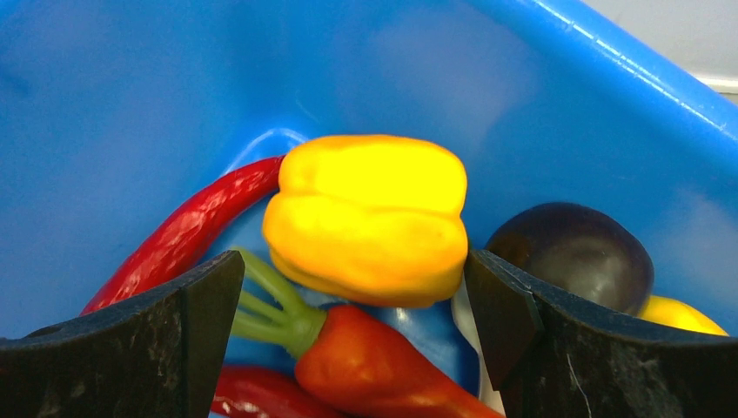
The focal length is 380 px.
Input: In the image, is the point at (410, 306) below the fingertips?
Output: Yes.
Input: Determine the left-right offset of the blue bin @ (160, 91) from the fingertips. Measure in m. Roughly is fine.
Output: Left: 0.07 m.
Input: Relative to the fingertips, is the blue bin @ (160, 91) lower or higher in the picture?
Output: Higher.
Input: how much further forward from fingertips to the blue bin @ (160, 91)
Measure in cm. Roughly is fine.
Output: 3 cm.
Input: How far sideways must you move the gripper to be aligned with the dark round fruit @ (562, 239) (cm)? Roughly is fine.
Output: Right: 8 cm.
